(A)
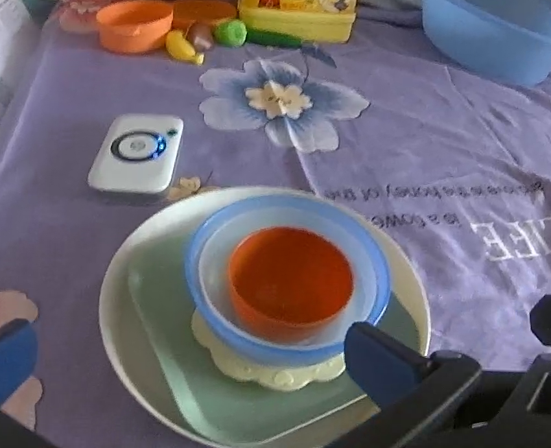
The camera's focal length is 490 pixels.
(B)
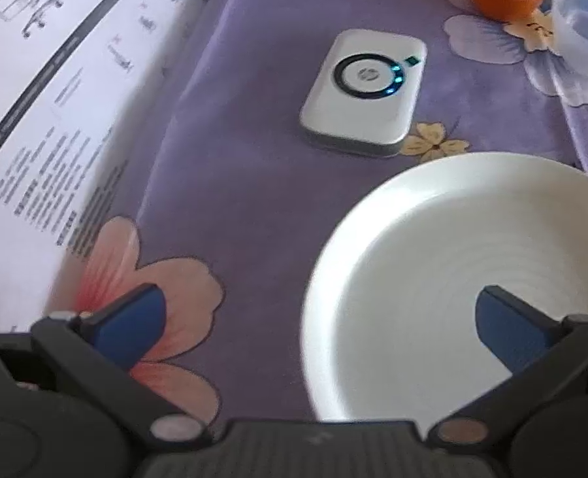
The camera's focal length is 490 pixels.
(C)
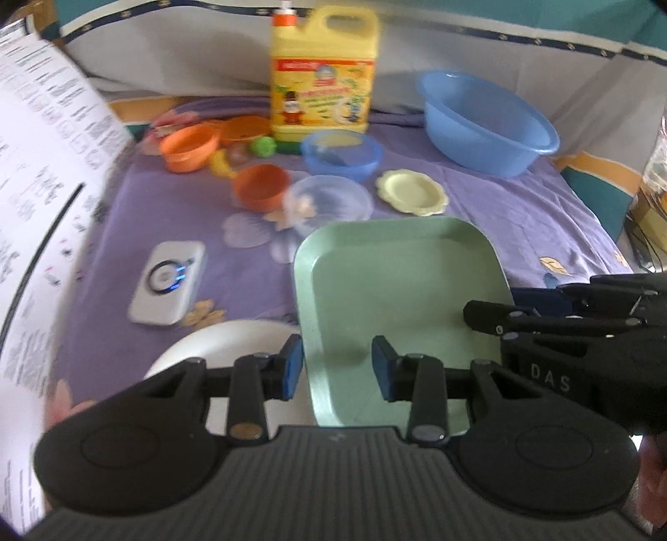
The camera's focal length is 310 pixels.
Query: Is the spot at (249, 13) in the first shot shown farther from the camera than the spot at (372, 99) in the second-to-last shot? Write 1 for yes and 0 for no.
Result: 1
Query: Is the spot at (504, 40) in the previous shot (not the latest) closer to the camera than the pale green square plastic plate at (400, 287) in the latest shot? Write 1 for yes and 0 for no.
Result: 0
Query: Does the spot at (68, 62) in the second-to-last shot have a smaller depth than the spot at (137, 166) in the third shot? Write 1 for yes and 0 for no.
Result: 1
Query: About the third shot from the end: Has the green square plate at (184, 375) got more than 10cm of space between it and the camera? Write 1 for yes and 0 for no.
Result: 1
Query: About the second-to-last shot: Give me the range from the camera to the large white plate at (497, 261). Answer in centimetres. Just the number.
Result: 21.3
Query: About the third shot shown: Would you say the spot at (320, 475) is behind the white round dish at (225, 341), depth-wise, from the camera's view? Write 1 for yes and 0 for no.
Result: 0
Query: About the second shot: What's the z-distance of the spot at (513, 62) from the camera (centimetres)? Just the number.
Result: 29.8
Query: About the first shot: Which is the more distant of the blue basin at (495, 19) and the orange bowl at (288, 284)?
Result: blue basin
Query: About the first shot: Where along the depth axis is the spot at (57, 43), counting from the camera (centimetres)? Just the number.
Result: 50.3
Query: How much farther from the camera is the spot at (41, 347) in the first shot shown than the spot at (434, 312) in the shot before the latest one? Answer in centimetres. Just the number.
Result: 4.1
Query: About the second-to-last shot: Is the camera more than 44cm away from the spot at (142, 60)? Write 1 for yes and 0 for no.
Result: 0
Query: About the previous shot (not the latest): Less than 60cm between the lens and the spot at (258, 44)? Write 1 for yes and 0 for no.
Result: 1
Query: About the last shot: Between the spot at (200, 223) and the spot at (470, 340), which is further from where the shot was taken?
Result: spot at (200, 223)
